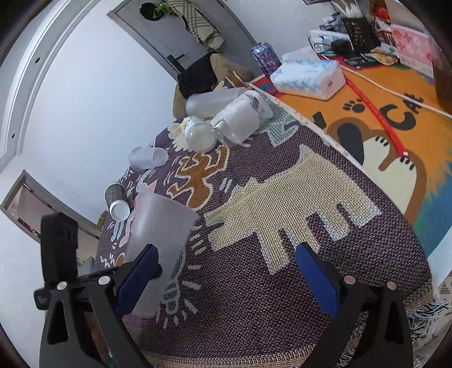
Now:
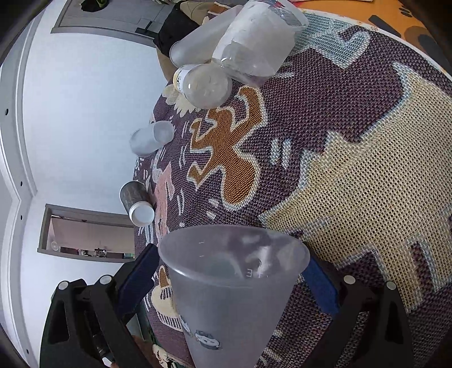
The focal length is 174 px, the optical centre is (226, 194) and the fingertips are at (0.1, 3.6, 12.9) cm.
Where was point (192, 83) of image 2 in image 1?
[193, 133]
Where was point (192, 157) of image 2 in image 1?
[175, 180]
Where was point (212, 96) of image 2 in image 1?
[202, 145]
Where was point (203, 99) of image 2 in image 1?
[196, 145]
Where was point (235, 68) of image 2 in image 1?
[219, 134]
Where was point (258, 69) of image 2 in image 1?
[233, 137]
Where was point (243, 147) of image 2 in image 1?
[208, 180]
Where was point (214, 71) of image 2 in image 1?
[208, 131]
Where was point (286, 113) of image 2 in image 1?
[236, 166]
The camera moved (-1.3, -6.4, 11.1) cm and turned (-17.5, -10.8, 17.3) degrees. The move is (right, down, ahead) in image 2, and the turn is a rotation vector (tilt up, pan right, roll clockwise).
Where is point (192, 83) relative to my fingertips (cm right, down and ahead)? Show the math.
Same point in image 1: (193, 133)
Lens distortion: too large to triangulate
Depth by eye ≈ 18.1 cm
Right of the camera ≈ -4.2 cm
Down from the camera ≈ -13.7 cm
Offset = (right, down, depth) − fingertips = (-4.2, -13.7, 18.1) − (0.1, 3.6, 12.9) = (-4.3, -17.3, 5.2) cm
If I closed now, would that point be between the fingertips? no
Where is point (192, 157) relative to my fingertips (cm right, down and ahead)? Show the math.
Same point in image 1: (175, 180)
Lens distortion: small
With the camera's turn undone = (175, 180) rotated by (17.5, 10.8, -17.3) degrees = (197, 138)
Disparity in y = 138 − 157 = -19 px
Pixels from centre = 138 − 194 = -56 px
Depth = (focal length × move down − pixels from centre × move ahead) / disparity = (174 × (-6.4) − (-56) × 11.1) / (-19) = (-1113.6 − (-621.6)) / (-19) = -492 / (-19) = 25.9 cm
Right of the camera = (x − centre x) × depth / focal length = (192 − 226) × 25.9 / 174 = -5.1 cm
Down from the camera = (y − centre y) × depth / focal length = (157 − 194) × 25.9 / 174 = -5.5 cm
Offset = (right, down, depth) − fingertips = (-5.1, -5.5, 25.9) − (0.1, 3.6, 12.9) = (-5.2, -9.1, 13.0) cm
If I closed now, would that point be between the fingertips? no
